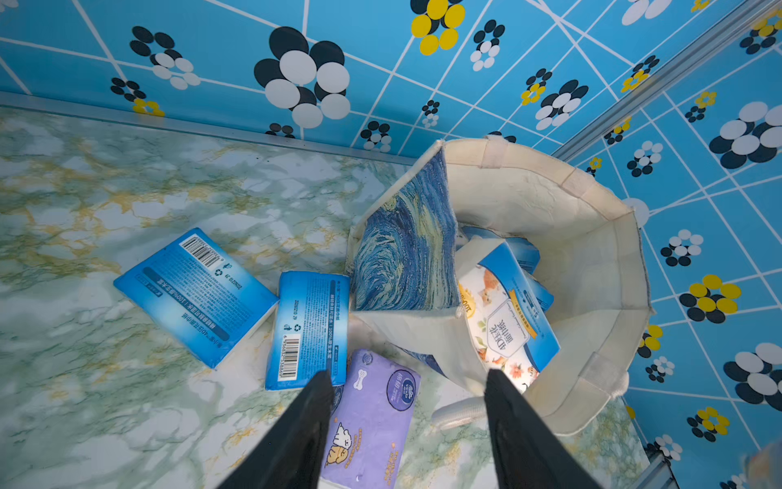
left/right distance from the fingertips to the lilac pack at (371, 423)
In m, please. A rough figure will do.
Answer:
Left: 0.04 m.
how much further forward from the fingertips to the canvas bag at (593, 254)
In m, please. A rough figure will do.
Answer:
~0.28 m.
Tell me the sideways offset of the canvas bag at (593, 254) relative to the end effector. In m, please. A rough figure will do.
Answer:
Right: 0.28 m.
In the wrist cam view, is the lilac pack at (371, 423) up or down from where the gripper points, and by how much in m? A rough figure will do.
Answer:
Down: 0.27 m.
how much further does the gripper need to advance to be level with the lilac pack at (371, 423)
In m, please. A rough figure will do.
Answer:
~0.14 m.
